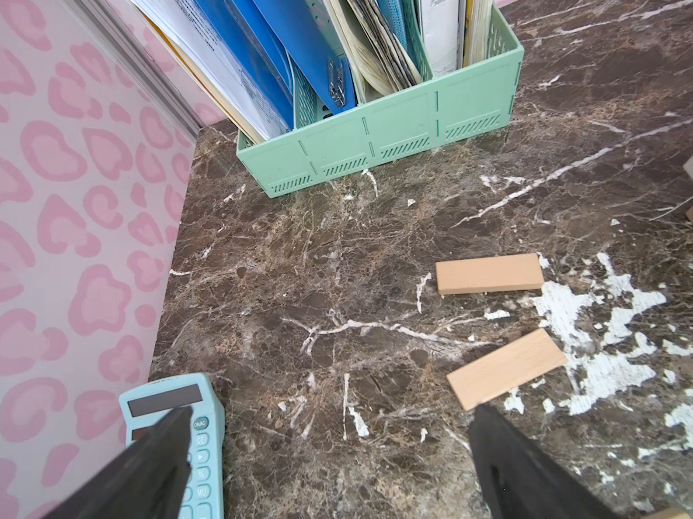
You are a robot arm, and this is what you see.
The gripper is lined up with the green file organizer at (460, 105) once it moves 146 millimetres right and 82 millimetres up.
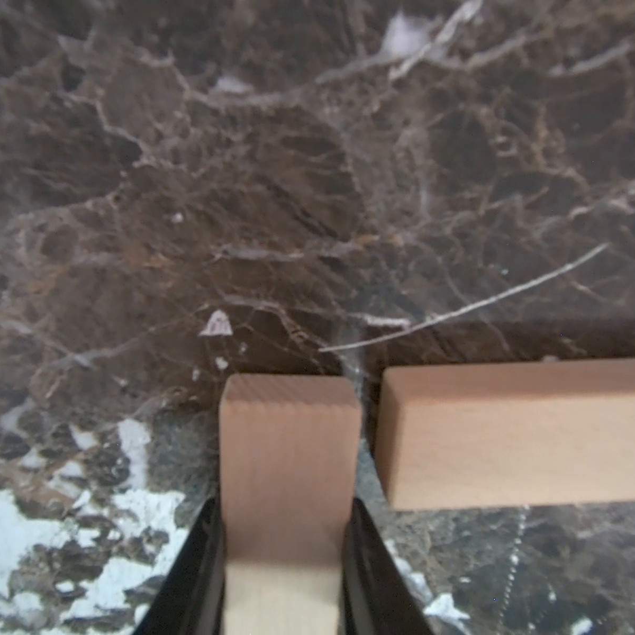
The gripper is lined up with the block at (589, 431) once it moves 67 millimetres right and 32 millimetres up.
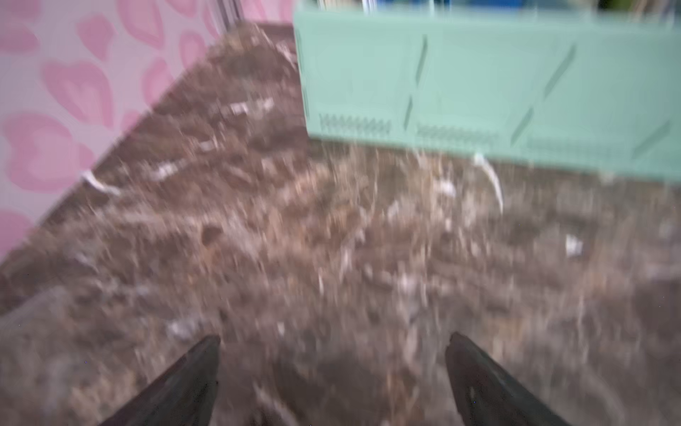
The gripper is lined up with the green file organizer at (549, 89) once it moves 136 millimetres right and 85 millimetres up.
